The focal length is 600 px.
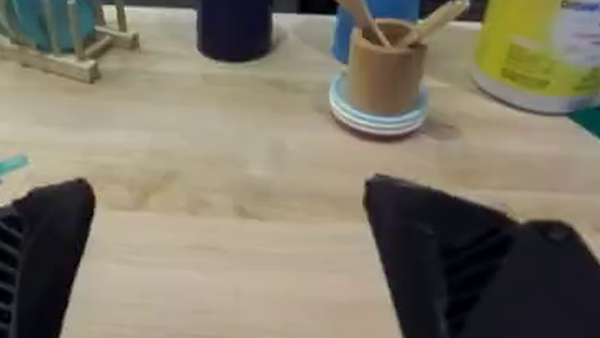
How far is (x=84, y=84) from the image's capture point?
515mm

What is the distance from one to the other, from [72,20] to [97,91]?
64 millimetres

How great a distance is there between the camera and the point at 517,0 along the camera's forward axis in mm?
492

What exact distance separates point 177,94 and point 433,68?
0.242 metres

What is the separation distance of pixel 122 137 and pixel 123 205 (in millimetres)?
79

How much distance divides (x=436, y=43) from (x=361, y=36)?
18.2 centimetres

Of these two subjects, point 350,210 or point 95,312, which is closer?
point 95,312

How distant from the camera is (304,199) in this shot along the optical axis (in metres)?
0.427

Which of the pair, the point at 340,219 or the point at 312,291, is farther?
the point at 340,219

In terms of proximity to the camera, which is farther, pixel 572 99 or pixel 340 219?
pixel 572 99

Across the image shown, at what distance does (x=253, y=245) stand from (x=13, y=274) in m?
0.258

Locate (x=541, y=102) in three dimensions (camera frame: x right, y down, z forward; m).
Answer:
(0.199, -0.056, 0.526)

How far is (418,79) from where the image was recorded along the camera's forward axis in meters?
0.472

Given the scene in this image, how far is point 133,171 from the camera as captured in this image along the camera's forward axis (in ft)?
1.418

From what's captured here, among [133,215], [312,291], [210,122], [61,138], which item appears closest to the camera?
[312,291]

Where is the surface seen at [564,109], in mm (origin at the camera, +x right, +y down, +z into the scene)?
(218, -51, 529)

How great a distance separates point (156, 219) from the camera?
0.398 meters

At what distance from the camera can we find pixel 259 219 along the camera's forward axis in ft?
1.339

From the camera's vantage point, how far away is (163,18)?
2.032 ft

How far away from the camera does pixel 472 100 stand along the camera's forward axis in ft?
1.783

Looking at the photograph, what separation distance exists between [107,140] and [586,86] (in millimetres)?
389

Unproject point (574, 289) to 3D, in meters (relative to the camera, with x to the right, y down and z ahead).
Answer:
(0.055, 0.024, 0.131)

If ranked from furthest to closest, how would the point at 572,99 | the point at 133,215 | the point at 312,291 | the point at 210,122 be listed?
the point at 572,99 → the point at 210,122 → the point at 133,215 → the point at 312,291
